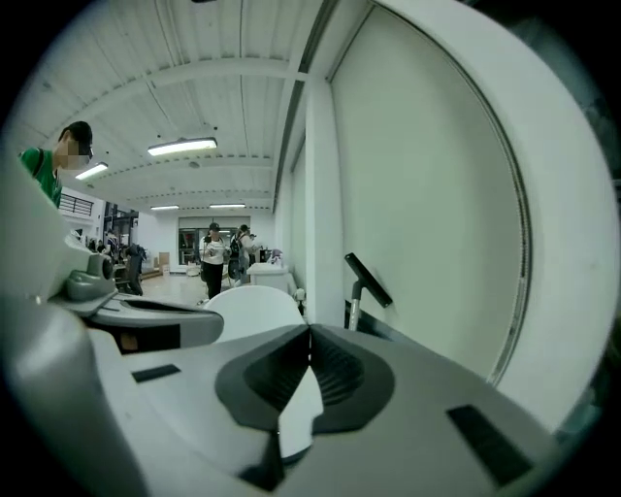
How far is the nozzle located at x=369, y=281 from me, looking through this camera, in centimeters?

Depth: 54.1 centimeters.

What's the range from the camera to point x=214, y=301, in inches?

The depth is 39.3 inches.

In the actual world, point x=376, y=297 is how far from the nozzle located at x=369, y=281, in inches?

Roughly 2.8 inches.

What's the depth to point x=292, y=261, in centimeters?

Depth: 249.5 centimeters.

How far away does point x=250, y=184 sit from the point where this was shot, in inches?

Depth: 147.5 inches.

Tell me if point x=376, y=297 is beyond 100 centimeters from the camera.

no

